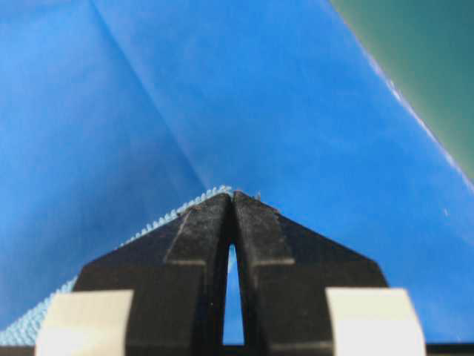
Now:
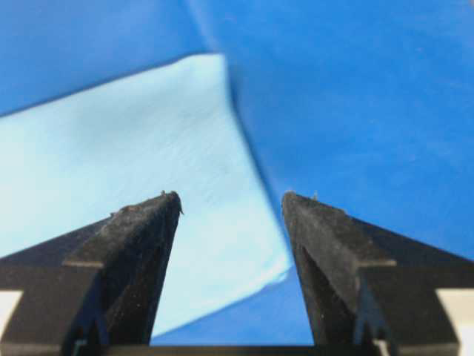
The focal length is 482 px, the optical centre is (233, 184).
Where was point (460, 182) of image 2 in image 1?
[329, 153]
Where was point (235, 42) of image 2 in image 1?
[135, 79]
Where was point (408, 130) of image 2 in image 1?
[281, 121]
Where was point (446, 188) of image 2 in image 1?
[319, 159]
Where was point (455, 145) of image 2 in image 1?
[321, 126]
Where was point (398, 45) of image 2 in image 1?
[264, 58]
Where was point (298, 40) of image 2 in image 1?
[184, 69]
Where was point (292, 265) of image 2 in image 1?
hidden
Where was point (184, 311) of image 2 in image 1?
hidden
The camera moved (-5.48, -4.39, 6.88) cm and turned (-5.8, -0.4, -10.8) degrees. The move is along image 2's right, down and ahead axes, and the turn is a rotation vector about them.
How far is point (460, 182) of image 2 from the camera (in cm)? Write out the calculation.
Same point in image 1: (329, 153)
Lens distortion: small
Corrected for the turn = (329, 153) rotated by (5.8, 0.4, 10.8) degrees = (342, 123)
Disparity in x = 342 − 460 = -118 px
Pixels from centre = 342 − 233 = 109 px
Depth = (focal length × move right − pixels from centre × move ahead) ÷ disparity = (482 × (-5.48) − 109 × 6.88) ÷ (-118) = (-2641.36 − 749.92) ÷ (-118) = -3391.28 ÷ (-118) = 28.7 cm
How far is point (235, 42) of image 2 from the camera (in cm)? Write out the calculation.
Same point in image 1: (135, 79)
Lens distortion: small
Corrected for the turn = (135, 79) rotated by (5.8, 0.4, 10.8) degrees = (162, 10)
Disparity in x = 162 − 235 = -73 px
Pixels from centre = 162 − 233 = -71 px
Depth = (focal length × move right − pixels from centre × move ahead) ÷ disparity = (482 × (-5.48) − (-71) × 6.88) ÷ (-73) = (-2641.36 − (-488.48)) ÷ (-73) = -2152.88 ÷ (-73) = 29.5 cm
